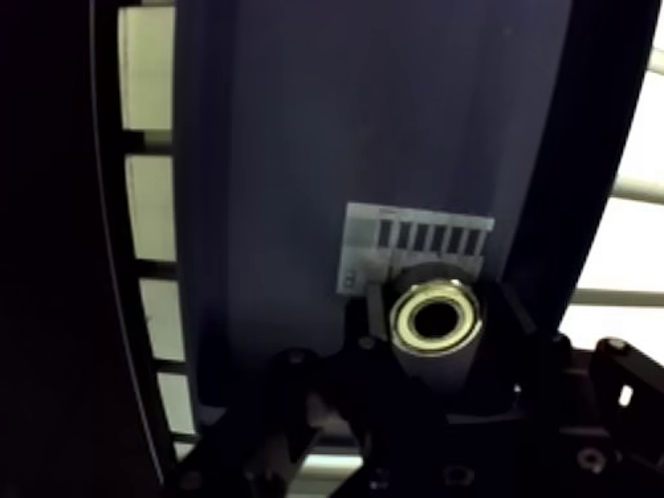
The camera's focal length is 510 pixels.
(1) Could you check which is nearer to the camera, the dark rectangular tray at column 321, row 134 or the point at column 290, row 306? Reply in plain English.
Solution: The dark rectangular tray at column 321, row 134 is nearer.
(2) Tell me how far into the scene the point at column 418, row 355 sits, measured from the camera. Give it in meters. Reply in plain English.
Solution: It's roughly 0.180 metres from the lens.
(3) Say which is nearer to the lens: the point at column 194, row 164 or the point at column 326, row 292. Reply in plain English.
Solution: It's the point at column 194, row 164.
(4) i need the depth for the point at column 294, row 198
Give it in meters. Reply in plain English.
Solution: The camera is 0.162 metres from the point at column 294, row 198.
